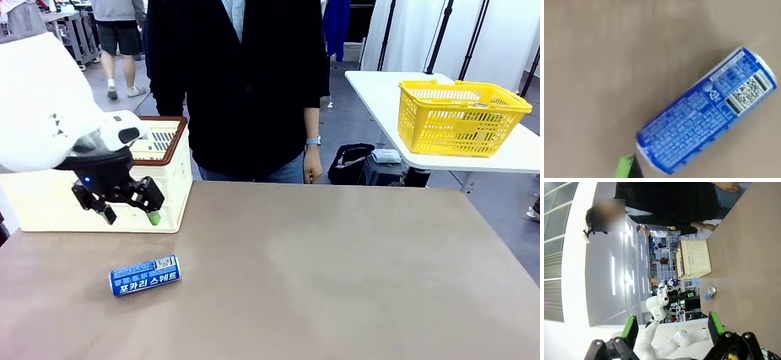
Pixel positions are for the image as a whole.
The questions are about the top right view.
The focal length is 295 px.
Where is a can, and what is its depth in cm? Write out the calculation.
Pixel: (707, 109)
Edge pixels: (647, 160), (765, 62)
Size in the image = sqrt((765 - 647)^2 + (160 - 62)^2) = 153 px
True size: about 13.1 cm
Depth = focal length * true size / size in the image = 295 * 13.1 / 153 = 25.3 cm
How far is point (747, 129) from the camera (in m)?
0.302
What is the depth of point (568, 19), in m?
0.249
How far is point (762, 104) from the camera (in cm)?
30.1
